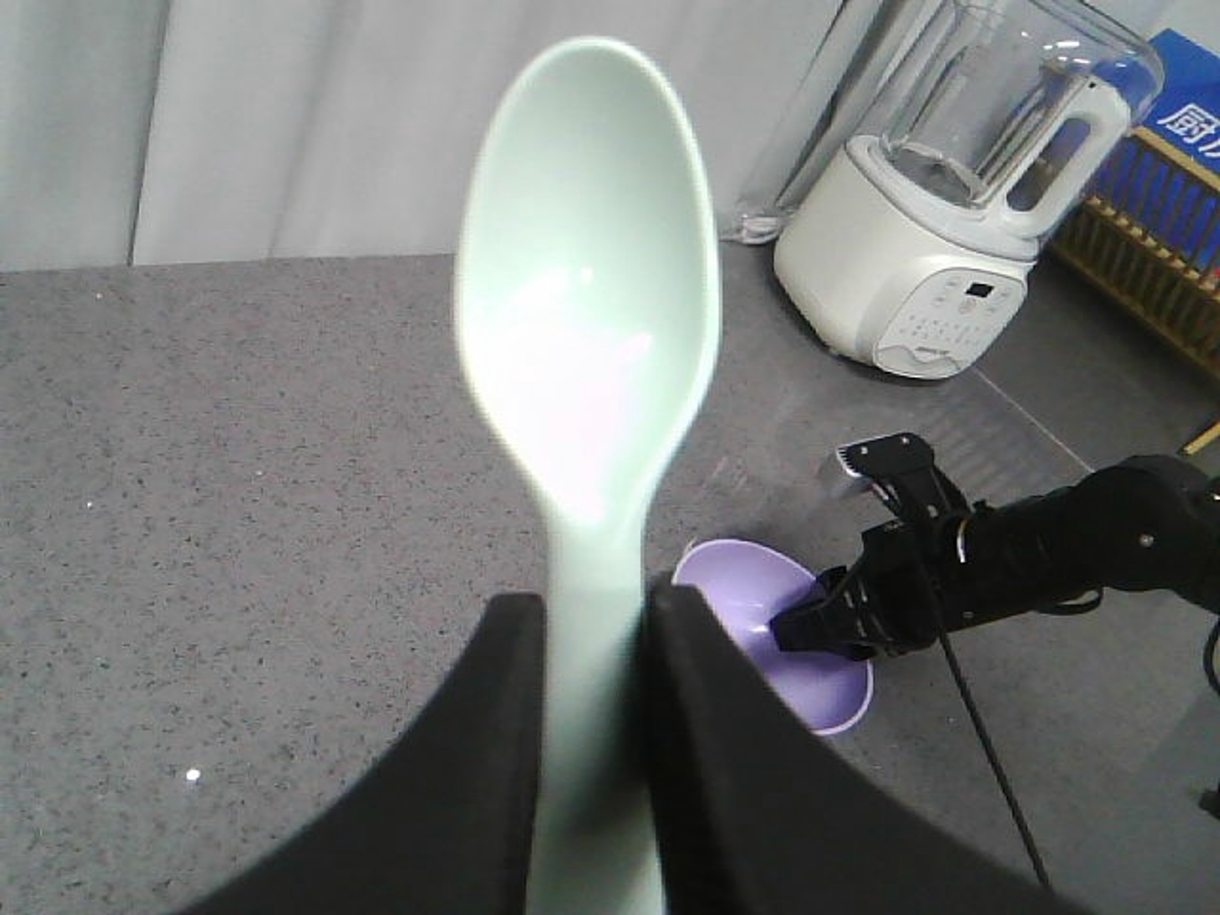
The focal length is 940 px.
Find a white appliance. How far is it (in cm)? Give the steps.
Position in the image: (908, 248)
Opposite edges: (870, 116), (1049, 236)
Size in pixels = sqrt((1049 - 870)^2 + (236 - 116)^2) = 216 px
Physical size ≈ 20.9 cm
Depth = focal length * physical size / size in pixels = 940 * 20.9 / 216 = 91.0 cm
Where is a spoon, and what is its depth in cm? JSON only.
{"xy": [586, 286], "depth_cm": 14.6}
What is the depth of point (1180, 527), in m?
0.428
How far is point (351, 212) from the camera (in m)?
0.755
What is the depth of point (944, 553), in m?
0.523
